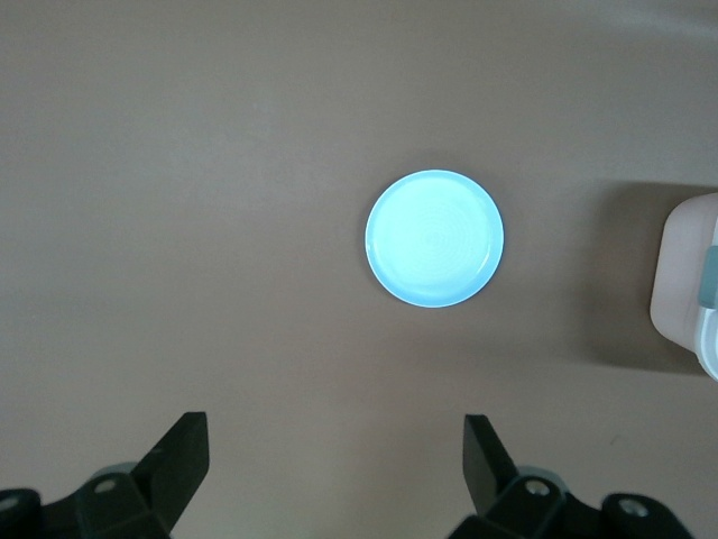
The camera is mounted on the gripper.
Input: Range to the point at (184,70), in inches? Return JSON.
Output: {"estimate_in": 23.6}
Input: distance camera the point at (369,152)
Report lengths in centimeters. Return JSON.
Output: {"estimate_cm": 60.0}
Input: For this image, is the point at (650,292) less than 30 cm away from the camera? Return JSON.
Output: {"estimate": false}
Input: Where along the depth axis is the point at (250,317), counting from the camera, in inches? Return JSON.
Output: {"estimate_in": 25.1}
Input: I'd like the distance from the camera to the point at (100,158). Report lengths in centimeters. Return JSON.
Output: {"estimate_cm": 62.2}
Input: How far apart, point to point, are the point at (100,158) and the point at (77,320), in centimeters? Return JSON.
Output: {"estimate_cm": 24.4}
